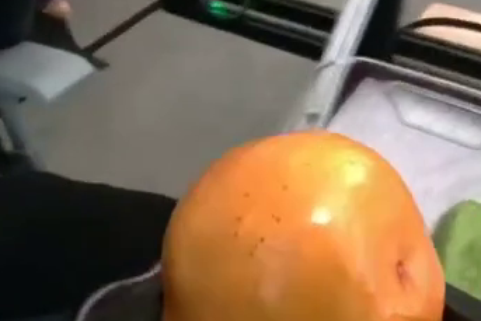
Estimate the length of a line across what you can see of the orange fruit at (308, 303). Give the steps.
Real span ≈ 5.4 cm
Edges: (165, 297), (442, 310)
Span in pixels = √((442 - 165)² + (310 - 297)²) = 277 px
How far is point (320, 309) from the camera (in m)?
0.08
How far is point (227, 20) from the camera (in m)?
0.51
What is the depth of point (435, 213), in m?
0.38
